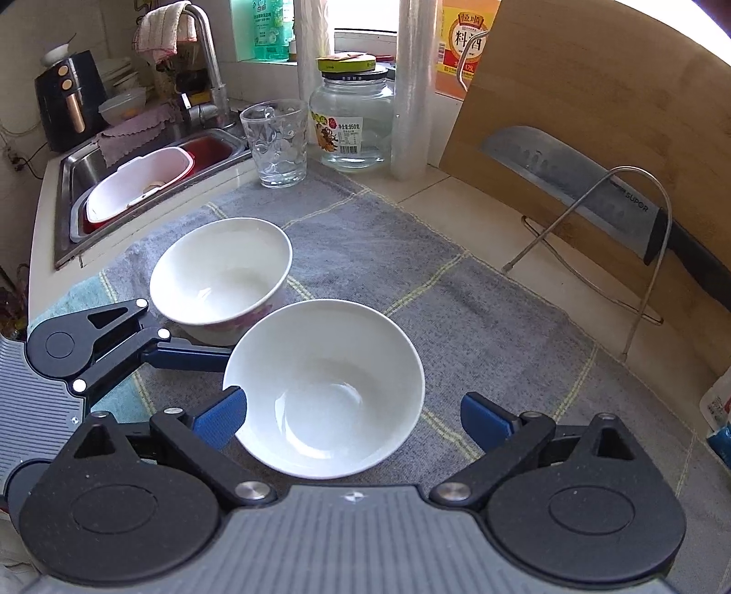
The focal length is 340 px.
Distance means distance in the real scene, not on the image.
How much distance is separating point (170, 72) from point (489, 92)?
3.265 feet

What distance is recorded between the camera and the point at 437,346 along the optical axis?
24.3 cm

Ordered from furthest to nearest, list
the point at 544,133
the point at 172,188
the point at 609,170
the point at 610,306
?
the point at 172,188 > the point at 610,306 > the point at 544,133 > the point at 609,170

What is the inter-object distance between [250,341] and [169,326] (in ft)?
0.351

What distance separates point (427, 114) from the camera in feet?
1.093

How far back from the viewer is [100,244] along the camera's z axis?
0.343 m

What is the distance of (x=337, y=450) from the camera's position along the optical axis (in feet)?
0.609

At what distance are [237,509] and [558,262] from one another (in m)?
0.348

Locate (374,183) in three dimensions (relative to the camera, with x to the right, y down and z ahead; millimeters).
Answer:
(25, -150, 392)

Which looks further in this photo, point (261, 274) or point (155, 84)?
point (155, 84)

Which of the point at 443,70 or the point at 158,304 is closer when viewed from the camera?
the point at 158,304

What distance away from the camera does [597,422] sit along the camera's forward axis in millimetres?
73

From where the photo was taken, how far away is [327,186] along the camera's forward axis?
0.385 metres

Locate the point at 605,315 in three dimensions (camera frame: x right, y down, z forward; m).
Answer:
(0.237, 0.006, 0.257)

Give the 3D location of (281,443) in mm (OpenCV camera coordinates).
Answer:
(-41, 77, 181)

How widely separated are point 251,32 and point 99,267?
622mm

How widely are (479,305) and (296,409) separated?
0.162m

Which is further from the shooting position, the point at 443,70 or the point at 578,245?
the point at 443,70

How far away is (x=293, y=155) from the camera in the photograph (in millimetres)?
360

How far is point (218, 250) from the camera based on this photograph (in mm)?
263

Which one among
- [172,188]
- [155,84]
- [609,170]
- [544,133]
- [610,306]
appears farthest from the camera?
[155,84]

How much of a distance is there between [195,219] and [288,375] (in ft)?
0.796

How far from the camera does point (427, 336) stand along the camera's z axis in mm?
249
